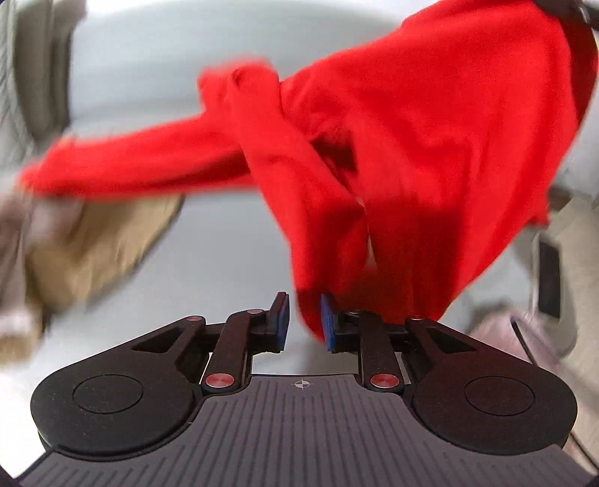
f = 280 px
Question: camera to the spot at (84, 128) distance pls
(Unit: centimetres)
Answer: 45.6

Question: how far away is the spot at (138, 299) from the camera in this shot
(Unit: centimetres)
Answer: 27.4

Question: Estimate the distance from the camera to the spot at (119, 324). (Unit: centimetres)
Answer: 24.9

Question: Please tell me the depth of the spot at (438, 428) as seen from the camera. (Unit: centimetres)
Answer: 4.4

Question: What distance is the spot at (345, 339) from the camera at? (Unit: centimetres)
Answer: 9.2

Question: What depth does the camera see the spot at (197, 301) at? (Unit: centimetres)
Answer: 29.7

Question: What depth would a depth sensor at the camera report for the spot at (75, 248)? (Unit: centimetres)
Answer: 24.6

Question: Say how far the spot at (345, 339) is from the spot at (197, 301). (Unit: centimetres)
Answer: 25.1

